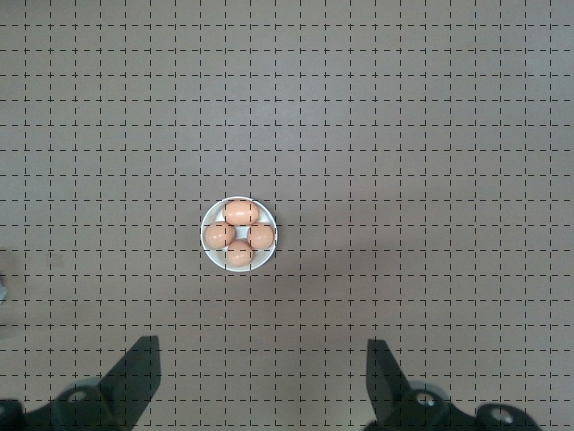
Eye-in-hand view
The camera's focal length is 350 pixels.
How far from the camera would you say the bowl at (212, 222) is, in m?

0.572 metres

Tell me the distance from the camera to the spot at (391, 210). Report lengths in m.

0.588 metres

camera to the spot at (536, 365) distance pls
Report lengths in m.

0.617 metres

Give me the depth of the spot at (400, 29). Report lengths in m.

0.544 metres

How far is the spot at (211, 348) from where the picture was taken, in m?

0.630 metres

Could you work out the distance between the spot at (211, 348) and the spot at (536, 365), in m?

0.579 metres

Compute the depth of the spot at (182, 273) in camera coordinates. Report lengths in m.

0.609 metres

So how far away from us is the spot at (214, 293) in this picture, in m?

0.614 metres

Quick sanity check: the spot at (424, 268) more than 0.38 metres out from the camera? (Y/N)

Y

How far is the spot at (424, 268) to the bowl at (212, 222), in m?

0.367 metres

